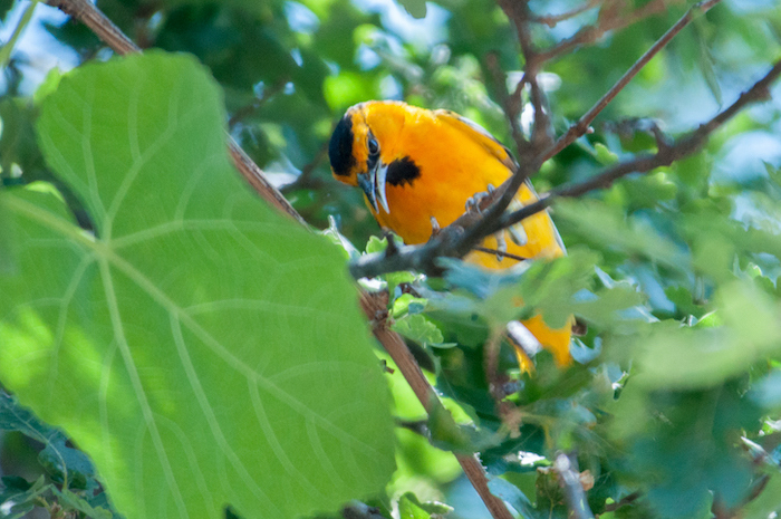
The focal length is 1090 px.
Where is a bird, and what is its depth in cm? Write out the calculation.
Location: (442, 190)
Endpoints: (355, 105), (569, 324)
Size in the image = sqrt((569 - 355)**2 + (324 - 105)**2) = 306 px
Physical size ~ 11.5 cm
Distance = focal length * physical size / size in the image = 1090 * 11.5 / 306 = 41.0 cm
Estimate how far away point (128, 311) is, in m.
0.230
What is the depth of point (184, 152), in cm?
22.6
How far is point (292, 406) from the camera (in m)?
0.228
